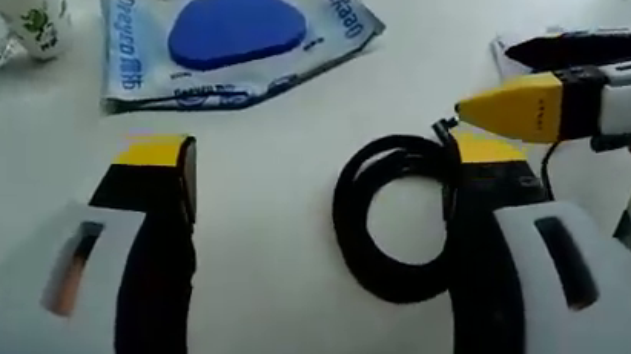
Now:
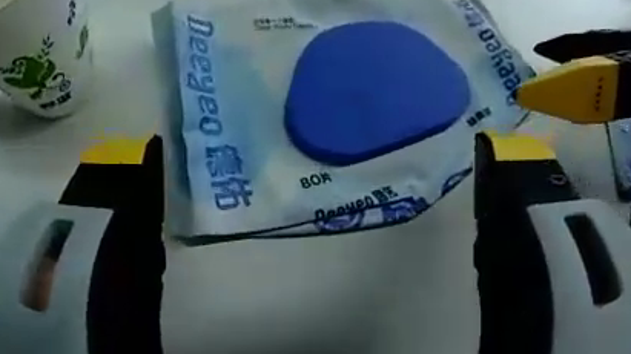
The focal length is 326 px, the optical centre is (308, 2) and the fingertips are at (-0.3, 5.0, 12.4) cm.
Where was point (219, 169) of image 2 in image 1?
[127, 69]
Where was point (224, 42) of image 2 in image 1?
[140, 8]
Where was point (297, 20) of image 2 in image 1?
out of view
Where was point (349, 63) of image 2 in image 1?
[214, 14]
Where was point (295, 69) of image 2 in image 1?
[177, 19]
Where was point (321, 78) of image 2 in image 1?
[192, 22]
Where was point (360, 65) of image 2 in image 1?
[218, 13]
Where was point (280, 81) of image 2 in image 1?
[167, 26]
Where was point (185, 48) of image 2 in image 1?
[114, 9]
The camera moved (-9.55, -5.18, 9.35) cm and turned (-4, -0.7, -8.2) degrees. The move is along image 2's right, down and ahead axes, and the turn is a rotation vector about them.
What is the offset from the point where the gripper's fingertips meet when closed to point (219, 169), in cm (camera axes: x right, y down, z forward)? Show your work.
Match in image 1: (127, 69)
Lens distortion: too large to triangulate
Depth: about 11.3 cm
Right of the camera: about -3.5 cm
Down from the camera: about 6.6 cm
Offset = (right, down, depth) - fingertips = (-3.5, 6.6, 11.3) - (-0.3, 5.0, 12.4) = (-3.2, 1.6, -1.1) cm
Between the fingers? maybe
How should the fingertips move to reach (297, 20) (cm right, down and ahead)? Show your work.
Match in image 1: out of view, so can't triangulate
Depth: about 17.5 cm
Right of the camera = (x - centre x) * depth / focal length = (297 - 308) * 17.5 / 326 = -0.6 cm
Down from the camera = (y - centre y) * depth / focal length = (20 - 2) * 17.5 / 326 = 1.0 cm
Offset = (right, down, depth) - fingertips = (-0.6, 1.0, 17.5) - (-0.3, 5.0, 12.4) = (-0.3, -4.0, 5.1) cm
Between the fingers? no
